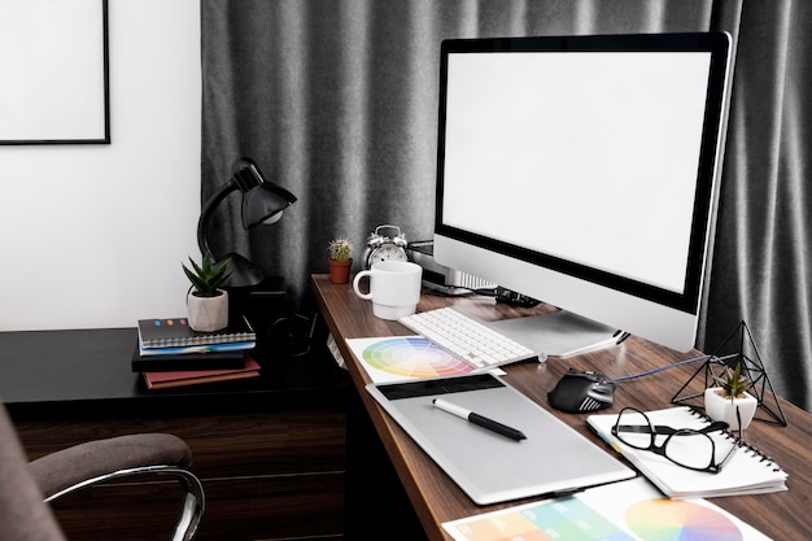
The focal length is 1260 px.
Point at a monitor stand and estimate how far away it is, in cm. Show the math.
Pixel: (559, 334)
Opposite edges: (488, 323), (621, 337)
Size in pixels = √((621 - 488)² + (337 - 323)²) = 134 px
Real size ≈ 19.7 cm
Distance = focal length × real size / size in pixels = 1260 × 19.7 / 134 = 185.2 cm
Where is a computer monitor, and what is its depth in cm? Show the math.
Pixel: (584, 178)
Opposite edges: (558, 38), (615, 339)
Size in pixels = √((615 - 558)² + (339 - 38)²) = 306 px
Real size ≈ 42.0 cm
Distance = focal length × real size / size in pixels = 1260 × 42.0 / 306 = 172.9 cm
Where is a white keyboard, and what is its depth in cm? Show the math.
Pixel: (467, 337)
Opposite edges: (401, 318), (536, 360)
Size in pixels = √((536 - 401)² + (360 - 318)²) = 141 px
Real size ≈ 20.1 cm
Distance = focal length × real size / size in pixels = 1260 × 20.1 / 141 = 179.6 cm
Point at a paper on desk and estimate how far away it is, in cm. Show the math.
Pixel: (405, 358)
Opposite edges: (352, 350), (503, 372)
Size in pixels = √((503 - 352)² + (372 - 350)²) = 153 px
Real size ≈ 21.0 cm
Distance = focal length × real size / size in pixels = 1260 × 21.0 / 153 = 172.9 cm
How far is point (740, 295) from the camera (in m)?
2.484
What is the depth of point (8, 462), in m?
1.034
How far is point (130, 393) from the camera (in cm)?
194.5
